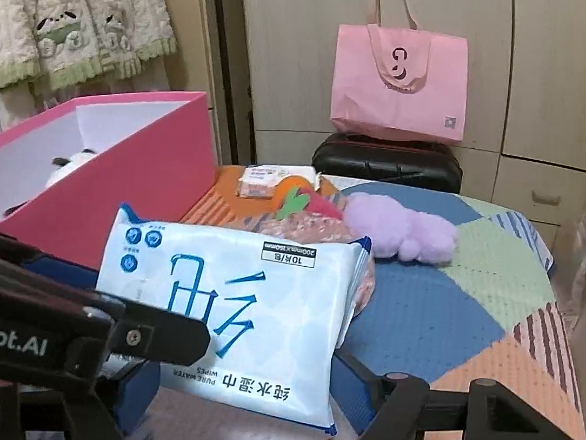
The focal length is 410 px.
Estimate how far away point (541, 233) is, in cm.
98.2
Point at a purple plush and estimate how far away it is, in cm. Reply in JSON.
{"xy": [414, 236], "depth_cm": 30.3}
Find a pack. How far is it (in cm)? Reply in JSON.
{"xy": [273, 302], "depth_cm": 14.5}
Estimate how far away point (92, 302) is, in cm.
9.7
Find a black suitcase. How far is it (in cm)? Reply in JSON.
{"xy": [424, 165], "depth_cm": 81.5}
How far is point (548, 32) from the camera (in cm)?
65.9
